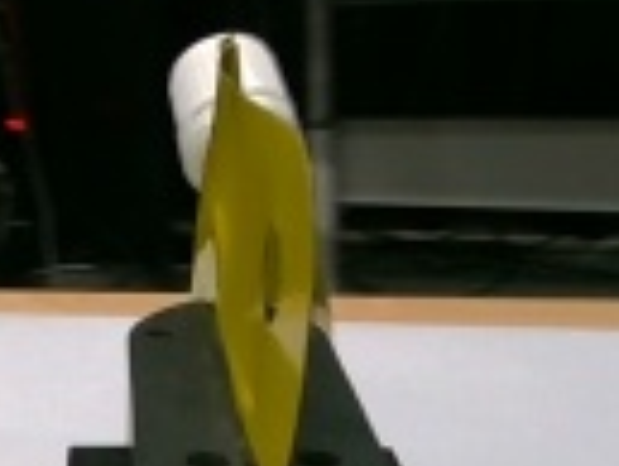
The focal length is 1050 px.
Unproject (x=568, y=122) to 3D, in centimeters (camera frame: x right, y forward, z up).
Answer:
(39.3, 174.7, 16.6)

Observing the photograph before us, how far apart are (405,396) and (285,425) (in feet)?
1.229

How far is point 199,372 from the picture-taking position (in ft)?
0.313

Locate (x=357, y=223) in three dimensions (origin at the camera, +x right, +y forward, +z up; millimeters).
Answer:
(87, 2125, 15)

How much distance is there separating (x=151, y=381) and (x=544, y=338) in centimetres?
41.5

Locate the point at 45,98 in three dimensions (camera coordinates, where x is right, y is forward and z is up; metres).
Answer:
(-0.521, 2.040, 0.265)

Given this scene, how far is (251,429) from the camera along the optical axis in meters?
0.087

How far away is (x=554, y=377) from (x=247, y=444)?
1.288ft

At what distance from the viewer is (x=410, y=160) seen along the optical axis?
1.804 metres

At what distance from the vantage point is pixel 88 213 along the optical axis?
208.6 centimetres

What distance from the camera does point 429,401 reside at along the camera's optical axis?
44.4 cm

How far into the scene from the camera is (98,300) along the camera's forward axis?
1.872 feet

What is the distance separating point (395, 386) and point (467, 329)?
0.199ft

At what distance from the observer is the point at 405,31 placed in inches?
74.76

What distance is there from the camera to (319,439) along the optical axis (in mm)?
83

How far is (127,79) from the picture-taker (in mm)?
1941

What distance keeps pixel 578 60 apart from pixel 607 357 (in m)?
1.488
